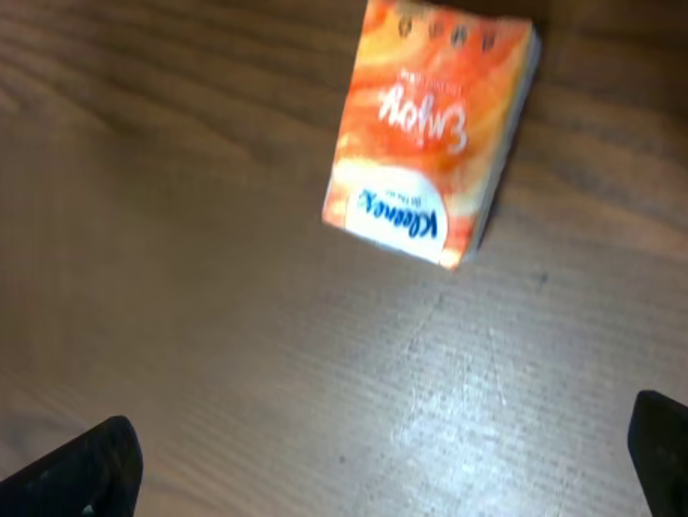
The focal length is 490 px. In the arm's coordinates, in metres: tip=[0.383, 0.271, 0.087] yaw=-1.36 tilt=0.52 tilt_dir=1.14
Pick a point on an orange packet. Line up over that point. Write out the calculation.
Orange packet: at (445, 62)
Where the gripper would land: (479, 332)
Offset right in the picture ≈ -0.005 m
Offset up in the picture ≈ 0.088 m
Picture right, in the arm's axes = (cos(yaw), sin(yaw)) = (cos(-1.36), sin(-1.36)) = (0.209, -0.978)
Picture up, in the arm's axes = (-sin(yaw), cos(yaw)) = (0.978, 0.209)
Move = offset right × picture right + offset up × picture up = -0.005 × (0.209, -0.978) + 0.088 × (0.978, 0.209) = (0.085, 0.023) m
Goal = tip + move = (0.383, 0.271) + (0.085, 0.023) = (0.468, 0.294) m
Length of the move = √(0.085² + 0.023²) = 0.088 m
Lined up before moving (within 0.02 m)? 0.088 ≥ 0.02, so no
